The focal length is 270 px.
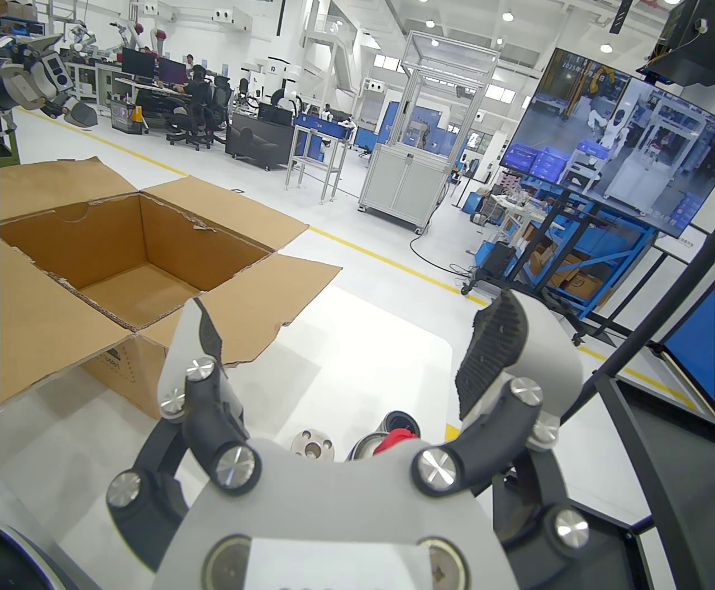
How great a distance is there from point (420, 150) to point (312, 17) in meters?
4.376

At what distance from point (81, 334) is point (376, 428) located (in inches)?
14.70

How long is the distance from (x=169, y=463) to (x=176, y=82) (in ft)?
18.041

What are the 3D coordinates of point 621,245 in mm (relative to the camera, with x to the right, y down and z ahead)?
(2522, -387, 2258)

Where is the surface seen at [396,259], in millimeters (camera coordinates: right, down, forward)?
(461, -264, 2579)

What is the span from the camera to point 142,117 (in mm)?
3576

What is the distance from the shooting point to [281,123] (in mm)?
3881

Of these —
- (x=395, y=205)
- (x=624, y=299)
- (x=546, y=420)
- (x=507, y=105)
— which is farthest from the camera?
(x=507, y=105)

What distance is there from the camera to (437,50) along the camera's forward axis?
3017 millimetres

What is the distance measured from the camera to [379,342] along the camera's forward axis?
0.564m

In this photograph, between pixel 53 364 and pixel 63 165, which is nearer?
pixel 53 364

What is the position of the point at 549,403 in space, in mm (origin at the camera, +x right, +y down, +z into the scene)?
(58, 33, 73)

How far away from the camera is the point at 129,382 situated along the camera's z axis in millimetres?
303

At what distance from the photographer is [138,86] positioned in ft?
10.907

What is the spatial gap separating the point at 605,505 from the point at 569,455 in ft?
0.766

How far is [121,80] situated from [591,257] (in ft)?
19.913

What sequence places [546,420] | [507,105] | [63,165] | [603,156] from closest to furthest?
[546,420] → [63,165] → [603,156] → [507,105]

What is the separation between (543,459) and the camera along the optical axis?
0.068 m

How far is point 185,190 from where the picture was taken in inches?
20.16

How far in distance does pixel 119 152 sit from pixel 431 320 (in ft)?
12.445

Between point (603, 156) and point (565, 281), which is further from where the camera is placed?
point (565, 281)

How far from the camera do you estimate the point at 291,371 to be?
448 millimetres

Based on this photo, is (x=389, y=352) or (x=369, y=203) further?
(x=369, y=203)
